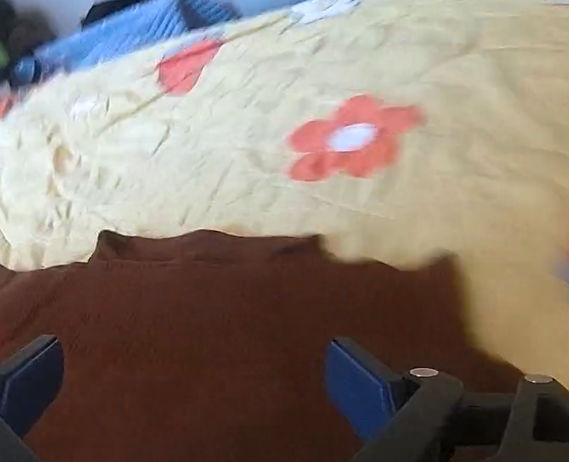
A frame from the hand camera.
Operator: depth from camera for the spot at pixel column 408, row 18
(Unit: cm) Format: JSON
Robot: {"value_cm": 48.7}
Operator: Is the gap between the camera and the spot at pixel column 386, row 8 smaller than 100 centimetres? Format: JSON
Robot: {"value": true}
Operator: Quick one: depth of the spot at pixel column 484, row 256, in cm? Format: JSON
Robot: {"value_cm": 24.4}
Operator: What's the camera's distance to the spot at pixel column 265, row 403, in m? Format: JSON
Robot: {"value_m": 0.219}
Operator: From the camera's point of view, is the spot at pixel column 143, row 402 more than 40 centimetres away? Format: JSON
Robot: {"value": false}
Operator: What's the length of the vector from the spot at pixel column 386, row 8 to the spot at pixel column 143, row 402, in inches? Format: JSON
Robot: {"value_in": 18.4}
